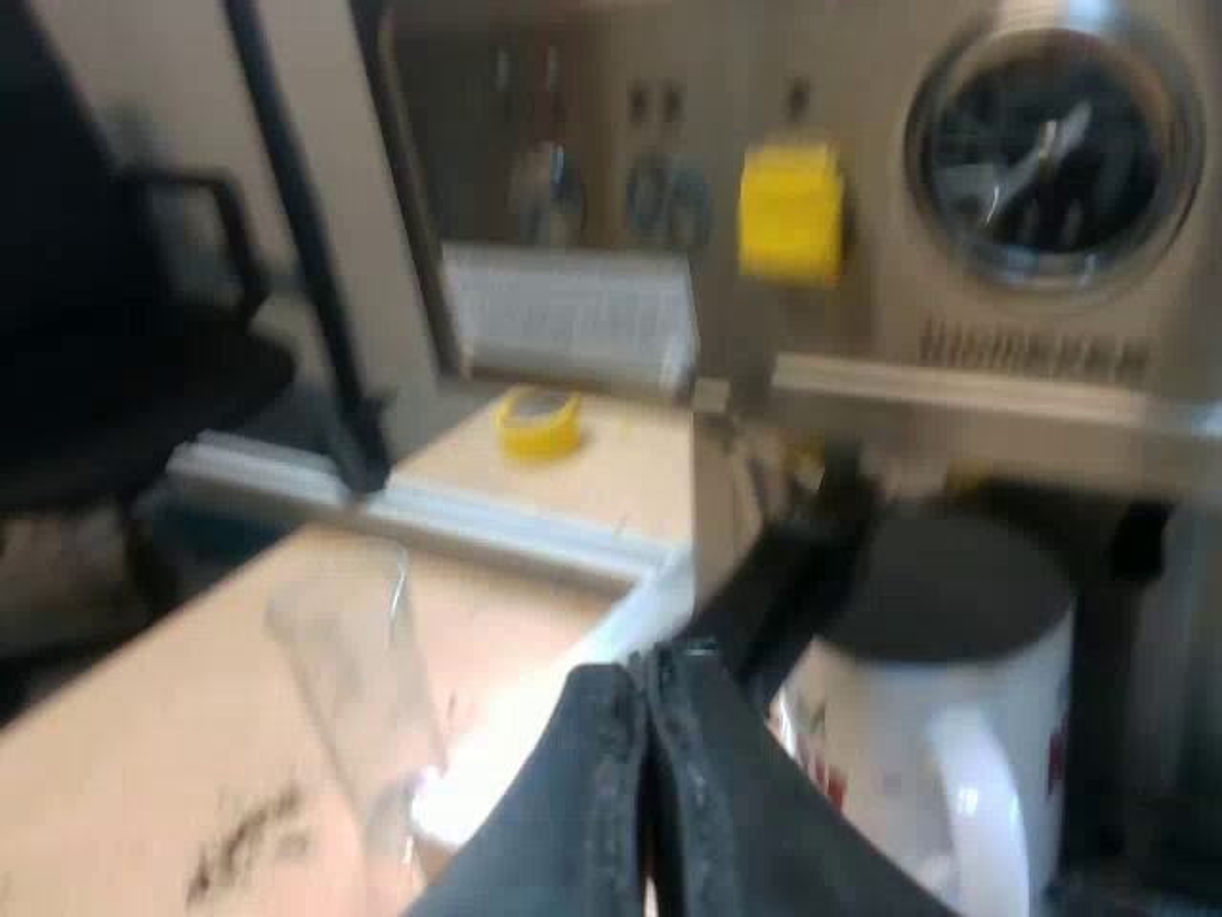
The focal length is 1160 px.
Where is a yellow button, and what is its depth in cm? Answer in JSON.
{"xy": [791, 195], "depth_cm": 21.9}
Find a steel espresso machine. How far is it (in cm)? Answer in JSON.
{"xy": [902, 237], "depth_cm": 21.6}
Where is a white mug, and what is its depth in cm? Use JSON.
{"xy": [940, 755], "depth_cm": 29.1}
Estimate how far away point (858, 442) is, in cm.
24.4
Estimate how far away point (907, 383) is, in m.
0.230
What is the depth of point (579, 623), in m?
0.592
